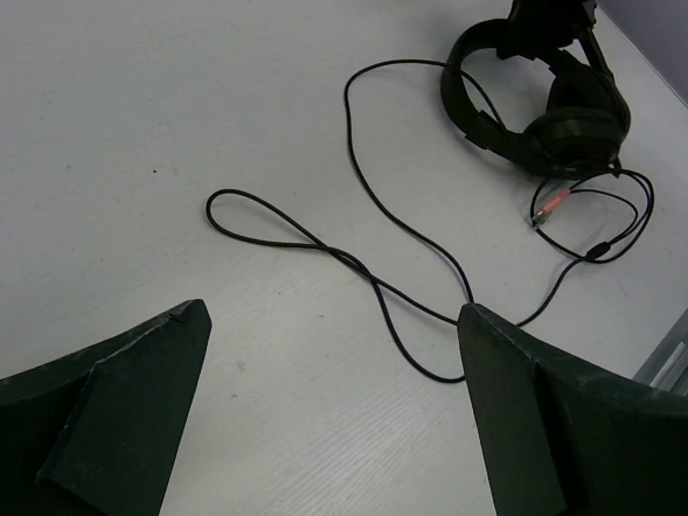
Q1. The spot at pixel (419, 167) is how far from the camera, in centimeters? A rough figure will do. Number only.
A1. 41

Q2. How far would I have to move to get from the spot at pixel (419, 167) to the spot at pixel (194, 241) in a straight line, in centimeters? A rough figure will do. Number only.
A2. 21

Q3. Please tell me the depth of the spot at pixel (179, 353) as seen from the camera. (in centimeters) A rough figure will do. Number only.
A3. 13

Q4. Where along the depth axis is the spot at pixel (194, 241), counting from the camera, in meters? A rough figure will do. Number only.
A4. 0.32

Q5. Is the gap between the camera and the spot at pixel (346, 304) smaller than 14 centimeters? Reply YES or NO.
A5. NO

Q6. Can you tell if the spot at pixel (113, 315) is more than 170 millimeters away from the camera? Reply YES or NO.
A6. YES

